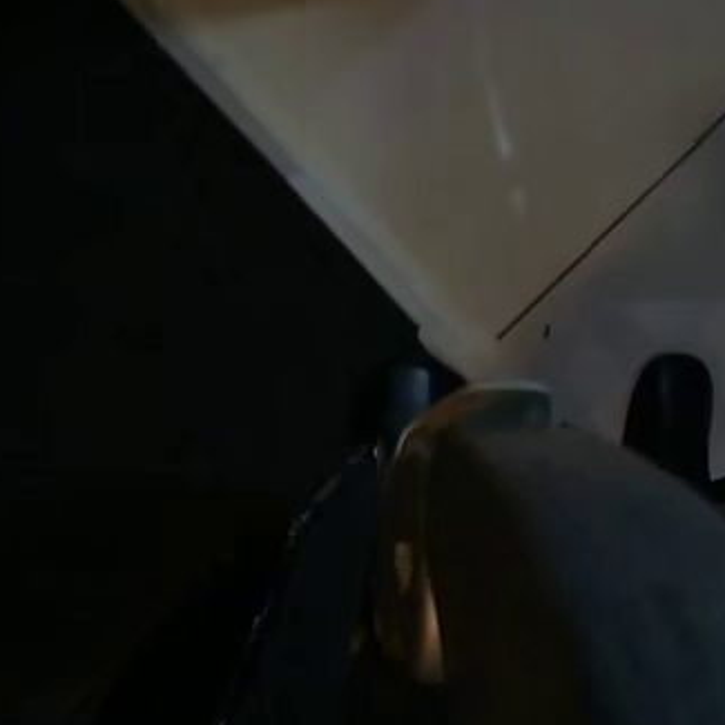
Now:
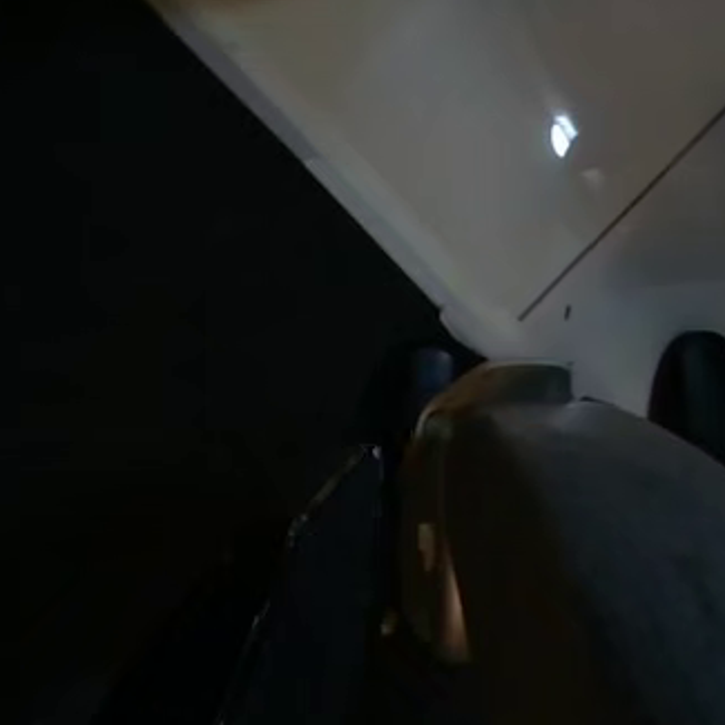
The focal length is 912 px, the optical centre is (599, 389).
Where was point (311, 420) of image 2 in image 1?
[286, 435]
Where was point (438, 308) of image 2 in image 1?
[416, 326]
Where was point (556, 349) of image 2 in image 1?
[535, 368]
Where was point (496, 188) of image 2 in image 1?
[477, 208]
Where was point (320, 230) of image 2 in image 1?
[300, 246]
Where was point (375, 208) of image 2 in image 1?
[357, 225]
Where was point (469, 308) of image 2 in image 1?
[448, 326]
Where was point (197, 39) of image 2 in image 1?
[183, 53]
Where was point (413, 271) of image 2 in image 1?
[393, 288]
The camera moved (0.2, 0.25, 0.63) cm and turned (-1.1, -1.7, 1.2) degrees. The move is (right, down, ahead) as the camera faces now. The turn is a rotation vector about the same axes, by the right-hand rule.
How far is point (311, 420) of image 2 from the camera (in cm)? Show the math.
Match in image 1: (286, 435)
Lens distortion: small
With the camera's turn undone = (286, 435) rotated by (1.1, 1.7, -1.2) degrees = (317, 423)
Shift in x = 317 - 311 = 6 px, too small to triangulate
Estimated depth ≈ 60.5 cm
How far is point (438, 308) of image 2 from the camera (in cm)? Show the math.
Match in image 1: (416, 326)
Lens distortion: small
With the camera's turn undone = (416, 326) rotated by (1.1, 1.7, -1.2) degrees = (442, 312)
Shift in x = 442 - 438 = 4 px, too small to triangulate
Estimated depth ≈ 63.1 cm
